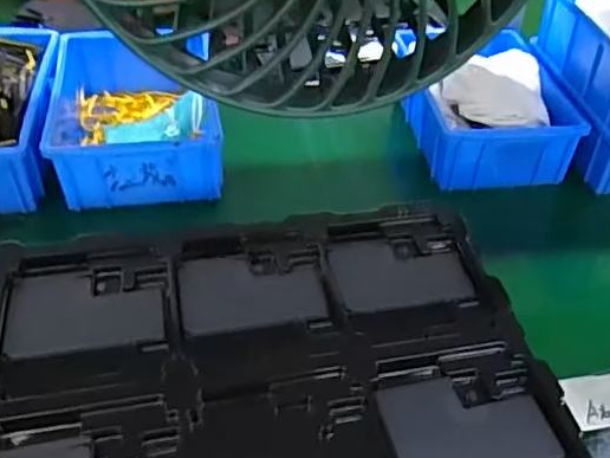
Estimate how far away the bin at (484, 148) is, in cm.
65.7
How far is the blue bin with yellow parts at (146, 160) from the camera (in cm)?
60.3
